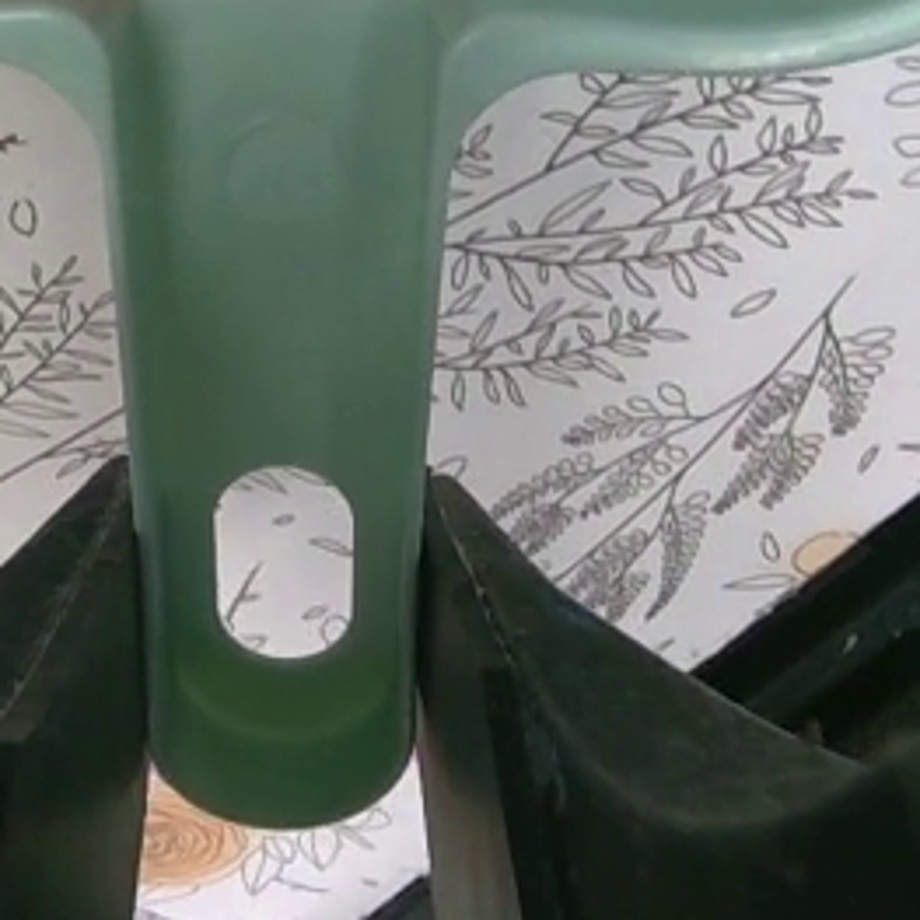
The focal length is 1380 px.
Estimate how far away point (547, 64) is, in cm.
10.1
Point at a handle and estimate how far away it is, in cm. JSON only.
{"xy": [274, 106], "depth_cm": 10.8}
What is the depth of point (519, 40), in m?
0.100
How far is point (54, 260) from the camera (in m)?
0.163
